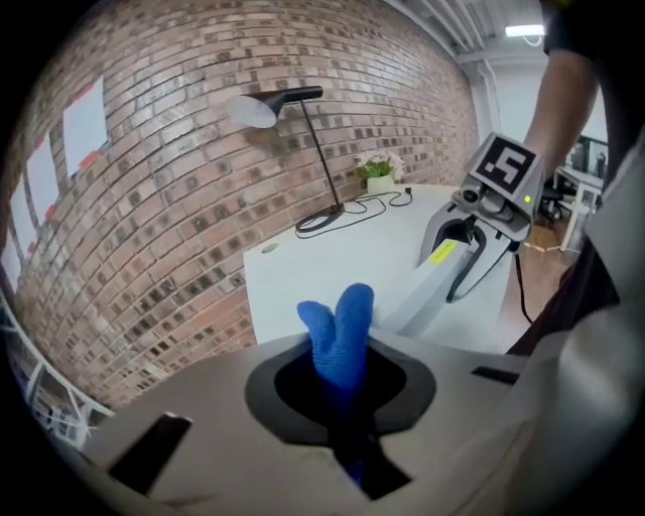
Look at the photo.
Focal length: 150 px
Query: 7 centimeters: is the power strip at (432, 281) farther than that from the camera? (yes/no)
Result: yes
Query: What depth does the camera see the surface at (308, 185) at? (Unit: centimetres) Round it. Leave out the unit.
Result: 56
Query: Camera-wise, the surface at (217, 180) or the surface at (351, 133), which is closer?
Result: surface at (217, 180)
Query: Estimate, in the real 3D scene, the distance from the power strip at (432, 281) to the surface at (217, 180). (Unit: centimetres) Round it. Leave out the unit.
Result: 58
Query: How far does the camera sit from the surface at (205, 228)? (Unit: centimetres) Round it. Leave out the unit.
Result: 40
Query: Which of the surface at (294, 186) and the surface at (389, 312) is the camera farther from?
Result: surface at (294, 186)
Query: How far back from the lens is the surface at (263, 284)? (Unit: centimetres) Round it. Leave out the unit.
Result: 30
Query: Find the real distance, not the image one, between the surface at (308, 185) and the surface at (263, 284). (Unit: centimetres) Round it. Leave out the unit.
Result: 42
